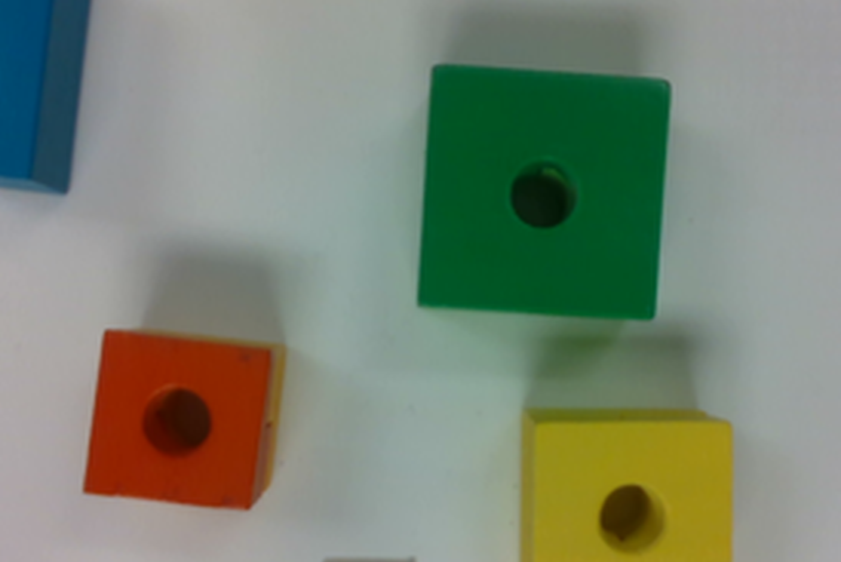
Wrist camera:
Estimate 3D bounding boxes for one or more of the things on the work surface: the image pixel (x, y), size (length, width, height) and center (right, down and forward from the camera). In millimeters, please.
- orange wooden block: [194, 422], [41, 39, 29], [-56, 34, 240] mm
- green wooden block: [544, 191], [58, 57, 31], [30, -20, 242] mm

